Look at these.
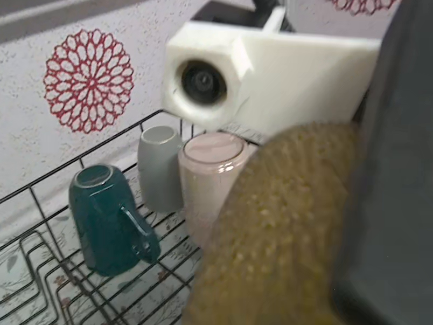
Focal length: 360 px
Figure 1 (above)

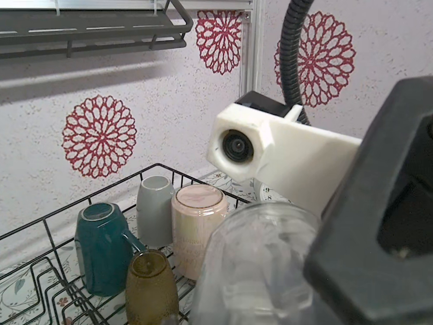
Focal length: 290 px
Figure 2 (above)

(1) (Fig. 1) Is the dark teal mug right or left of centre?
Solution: Left.
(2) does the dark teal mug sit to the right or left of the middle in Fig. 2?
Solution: Left.
